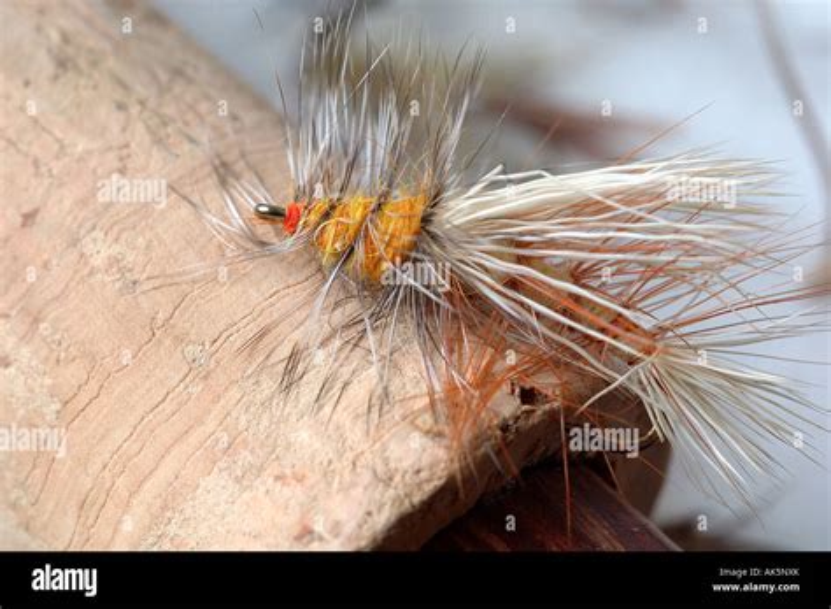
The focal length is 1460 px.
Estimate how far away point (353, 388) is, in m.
0.078
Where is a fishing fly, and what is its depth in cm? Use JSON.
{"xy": [530, 262], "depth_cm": 8.5}
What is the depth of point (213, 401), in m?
0.080
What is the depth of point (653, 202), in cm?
8.6
